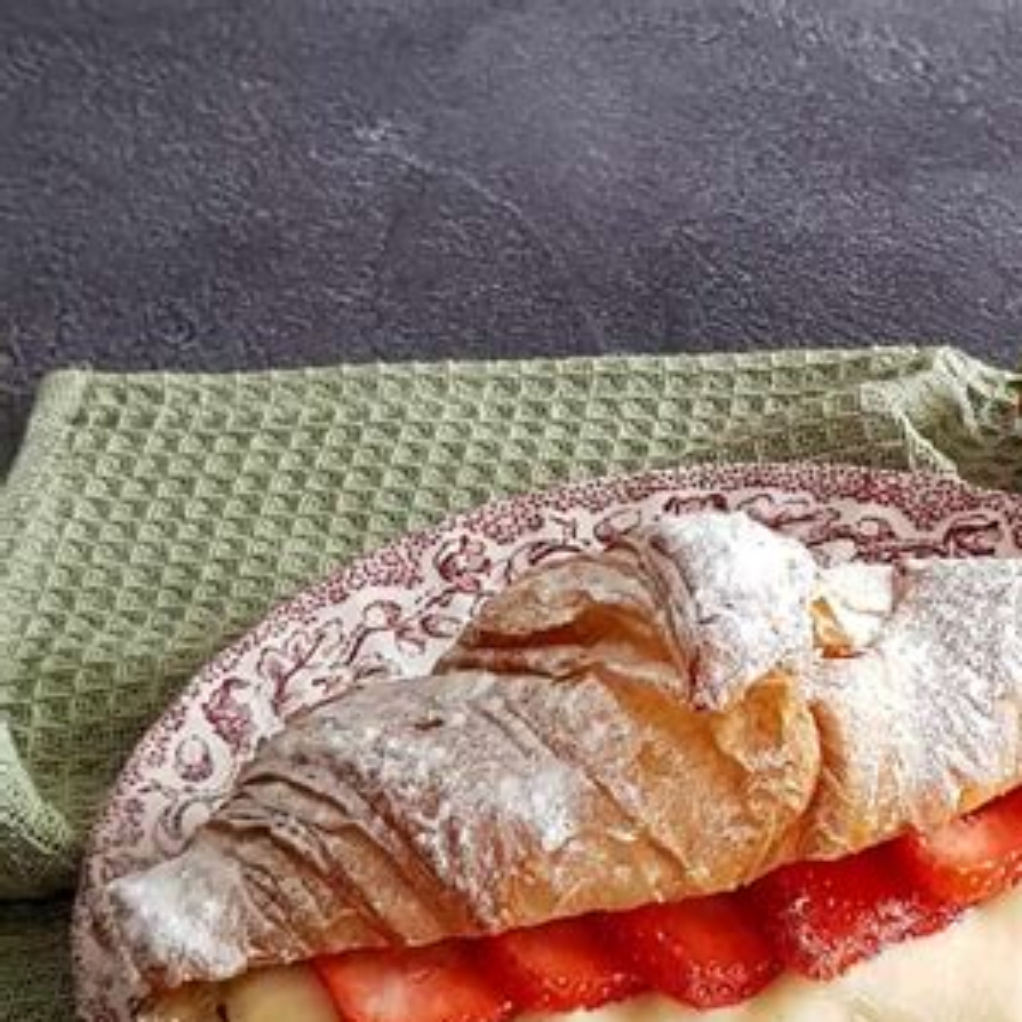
- depth to the sliced strawberry in croissant at 845,910: 64 centimetres
- 3D distance between the flaky croissant crust at 680,742 and the sliced strawberry in croissant at 845,910: 4 centimetres
- the flaky croissant crust at 680,742 depth: 64 centimetres
